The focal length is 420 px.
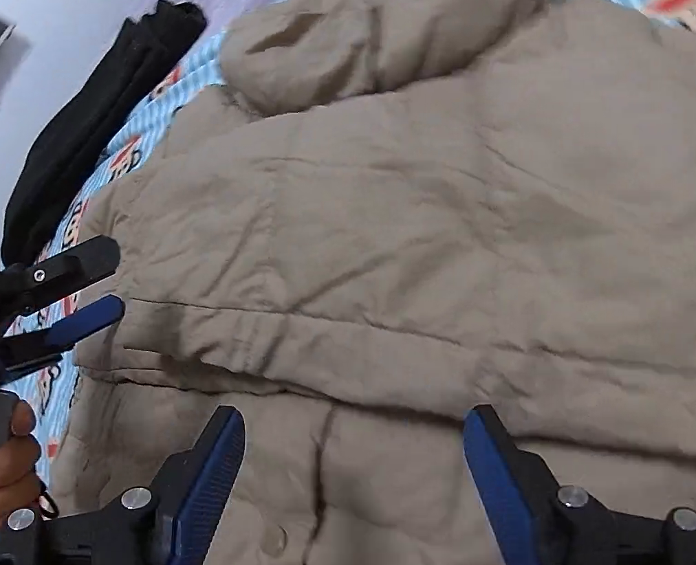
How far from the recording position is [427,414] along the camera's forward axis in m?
0.150

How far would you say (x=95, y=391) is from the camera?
266mm

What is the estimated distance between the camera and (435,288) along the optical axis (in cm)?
15.6

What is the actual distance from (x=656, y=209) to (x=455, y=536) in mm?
143

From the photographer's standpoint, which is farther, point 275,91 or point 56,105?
point 56,105

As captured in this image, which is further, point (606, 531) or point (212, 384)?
point (212, 384)

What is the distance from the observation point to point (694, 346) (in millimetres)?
106

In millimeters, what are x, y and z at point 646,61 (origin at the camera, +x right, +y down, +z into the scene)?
(146, -112, 149)

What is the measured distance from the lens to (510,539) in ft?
0.230

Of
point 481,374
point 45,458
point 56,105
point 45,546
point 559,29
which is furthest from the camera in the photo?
point 56,105

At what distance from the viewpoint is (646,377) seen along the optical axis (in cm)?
11.3

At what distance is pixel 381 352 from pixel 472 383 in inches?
1.51

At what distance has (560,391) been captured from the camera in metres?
0.128

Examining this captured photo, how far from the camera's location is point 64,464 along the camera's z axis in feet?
0.830

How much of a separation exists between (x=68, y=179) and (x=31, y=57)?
1.243m

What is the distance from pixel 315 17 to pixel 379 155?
0.147 m

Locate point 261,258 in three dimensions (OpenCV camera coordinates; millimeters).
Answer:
(-41, -12, 196)

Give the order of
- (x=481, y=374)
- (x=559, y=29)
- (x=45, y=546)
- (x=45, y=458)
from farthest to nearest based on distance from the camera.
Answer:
(x=45, y=458)
(x=559, y=29)
(x=481, y=374)
(x=45, y=546)

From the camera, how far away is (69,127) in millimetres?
483

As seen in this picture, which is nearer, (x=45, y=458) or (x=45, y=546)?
(x=45, y=546)

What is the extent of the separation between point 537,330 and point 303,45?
0.738 ft

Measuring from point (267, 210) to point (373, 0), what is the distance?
0.156 meters

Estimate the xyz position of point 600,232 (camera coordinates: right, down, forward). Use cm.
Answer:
(9.7, -2.0, 14.2)
